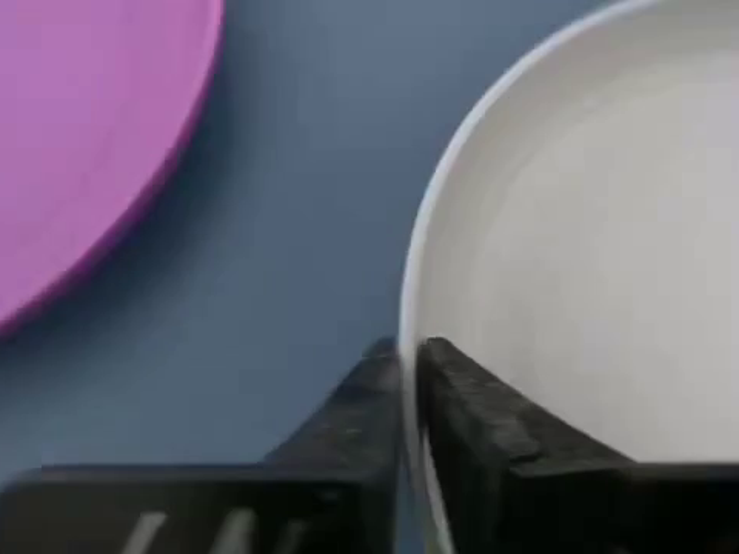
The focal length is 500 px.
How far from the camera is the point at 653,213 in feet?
0.421

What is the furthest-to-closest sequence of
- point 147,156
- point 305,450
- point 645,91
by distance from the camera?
1. point 645,91
2. point 147,156
3. point 305,450

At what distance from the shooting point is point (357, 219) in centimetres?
12.8

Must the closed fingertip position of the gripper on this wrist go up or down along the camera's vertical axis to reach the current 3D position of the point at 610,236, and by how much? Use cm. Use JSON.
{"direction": "up", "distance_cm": 3.0}

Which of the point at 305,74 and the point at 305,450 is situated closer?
the point at 305,450

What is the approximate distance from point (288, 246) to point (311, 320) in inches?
0.79

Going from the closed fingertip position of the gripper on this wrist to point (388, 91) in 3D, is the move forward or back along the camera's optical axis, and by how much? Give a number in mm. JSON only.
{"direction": "forward", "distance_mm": 29}

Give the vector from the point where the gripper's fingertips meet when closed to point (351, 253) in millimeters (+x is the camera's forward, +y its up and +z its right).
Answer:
(16, 26, -14)

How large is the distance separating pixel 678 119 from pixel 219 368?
0.443 feet

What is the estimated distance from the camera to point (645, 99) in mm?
133

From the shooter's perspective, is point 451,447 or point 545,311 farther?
point 545,311

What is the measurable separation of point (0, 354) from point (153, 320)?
1.49 inches

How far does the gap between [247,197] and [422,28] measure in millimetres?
71

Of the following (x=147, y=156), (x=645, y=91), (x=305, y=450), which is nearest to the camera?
(x=305, y=450)

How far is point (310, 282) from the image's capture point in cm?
12.4

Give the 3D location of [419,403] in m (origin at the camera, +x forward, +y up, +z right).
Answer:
(0.101, -0.026, 0.010)

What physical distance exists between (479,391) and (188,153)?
3.95 inches

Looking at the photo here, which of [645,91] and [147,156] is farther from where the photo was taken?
[645,91]

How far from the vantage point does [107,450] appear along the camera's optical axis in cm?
11.4

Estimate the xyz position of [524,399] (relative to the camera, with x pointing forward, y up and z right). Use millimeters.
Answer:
(75, -19, 23)

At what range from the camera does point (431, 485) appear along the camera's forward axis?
0.097 meters

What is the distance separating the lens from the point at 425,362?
0.096m

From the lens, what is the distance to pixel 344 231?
12.7cm

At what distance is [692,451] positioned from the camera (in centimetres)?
11.6

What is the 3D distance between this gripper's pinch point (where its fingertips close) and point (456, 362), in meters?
0.020

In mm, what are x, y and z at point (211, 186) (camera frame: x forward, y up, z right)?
(131, 24, -42)

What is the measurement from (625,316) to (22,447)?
14.8cm
